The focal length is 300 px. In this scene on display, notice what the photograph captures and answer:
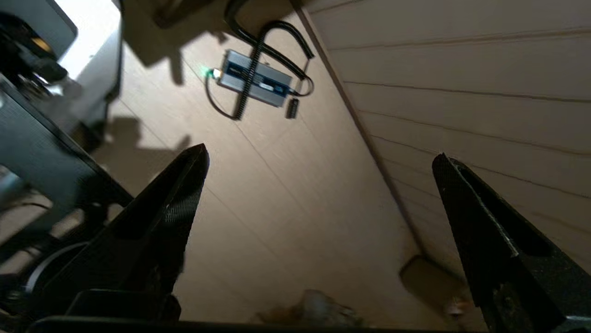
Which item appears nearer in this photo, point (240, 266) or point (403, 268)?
point (240, 266)

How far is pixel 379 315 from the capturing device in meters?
1.72

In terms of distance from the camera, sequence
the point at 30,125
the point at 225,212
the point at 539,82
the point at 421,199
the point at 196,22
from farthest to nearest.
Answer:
the point at 421,199 → the point at 225,212 → the point at 196,22 → the point at 539,82 → the point at 30,125

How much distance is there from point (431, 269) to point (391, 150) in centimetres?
91.8

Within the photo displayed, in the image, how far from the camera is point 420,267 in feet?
5.65

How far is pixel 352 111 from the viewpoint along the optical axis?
3.867 feet

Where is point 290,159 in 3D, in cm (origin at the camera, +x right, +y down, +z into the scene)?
(-2.1, -2.5, 112.7)

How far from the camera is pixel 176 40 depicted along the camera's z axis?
0.82m

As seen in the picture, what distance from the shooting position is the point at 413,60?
73.6 centimetres

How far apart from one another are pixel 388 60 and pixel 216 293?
100.9cm

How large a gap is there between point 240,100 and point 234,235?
49.6cm

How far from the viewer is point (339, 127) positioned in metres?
1.18

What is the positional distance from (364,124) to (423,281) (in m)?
1.04

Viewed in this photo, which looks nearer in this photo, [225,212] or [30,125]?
[30,125]

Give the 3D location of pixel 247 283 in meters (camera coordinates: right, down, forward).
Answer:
(-0.195, 0.472, 1.200)

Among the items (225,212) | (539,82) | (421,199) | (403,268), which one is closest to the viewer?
(539,82)

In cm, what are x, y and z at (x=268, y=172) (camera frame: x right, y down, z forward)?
(-10.3, 2.3, 110.0)

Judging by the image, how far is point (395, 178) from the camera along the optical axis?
134.0 cm

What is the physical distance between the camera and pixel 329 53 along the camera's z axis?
1.02 m

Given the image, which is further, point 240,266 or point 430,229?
point 430,229

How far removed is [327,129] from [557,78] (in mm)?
733

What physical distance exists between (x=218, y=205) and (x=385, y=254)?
97.0 centimetres

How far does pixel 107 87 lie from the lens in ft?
1.87
